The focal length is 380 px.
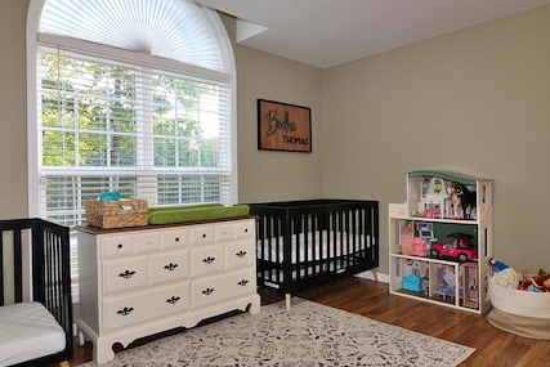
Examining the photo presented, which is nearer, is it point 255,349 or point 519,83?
point 255,349

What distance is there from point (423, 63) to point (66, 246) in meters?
3.24

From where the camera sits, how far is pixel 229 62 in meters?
3.59

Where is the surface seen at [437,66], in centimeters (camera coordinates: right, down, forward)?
(147, -106, 344)

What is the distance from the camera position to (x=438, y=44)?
11.2 feet

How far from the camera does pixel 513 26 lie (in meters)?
2.98

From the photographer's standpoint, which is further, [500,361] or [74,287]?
[74,287]

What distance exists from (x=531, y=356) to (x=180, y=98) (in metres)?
3.08

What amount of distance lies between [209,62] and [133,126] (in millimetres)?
975

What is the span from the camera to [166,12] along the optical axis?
127 inches

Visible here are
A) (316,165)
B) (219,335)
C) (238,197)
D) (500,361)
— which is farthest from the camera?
(316,165)

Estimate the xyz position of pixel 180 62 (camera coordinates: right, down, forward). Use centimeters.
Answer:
(-78, -100, 323)

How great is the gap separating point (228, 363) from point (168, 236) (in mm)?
863

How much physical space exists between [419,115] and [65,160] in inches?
118

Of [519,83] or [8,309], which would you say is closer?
[8,309]

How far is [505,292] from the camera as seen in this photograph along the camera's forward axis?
2.57m

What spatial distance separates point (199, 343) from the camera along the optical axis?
8.04 ft

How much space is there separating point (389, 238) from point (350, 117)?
1422 mm

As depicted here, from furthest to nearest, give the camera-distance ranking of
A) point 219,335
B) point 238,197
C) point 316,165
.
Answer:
point 316,165 → point 238,197 → point 219,335

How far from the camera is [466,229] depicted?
3332 mm

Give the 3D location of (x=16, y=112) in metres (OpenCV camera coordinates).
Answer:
(-1.62, -0.44, 2.48)

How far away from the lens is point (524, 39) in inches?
115

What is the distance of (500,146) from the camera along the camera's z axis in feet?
10.1
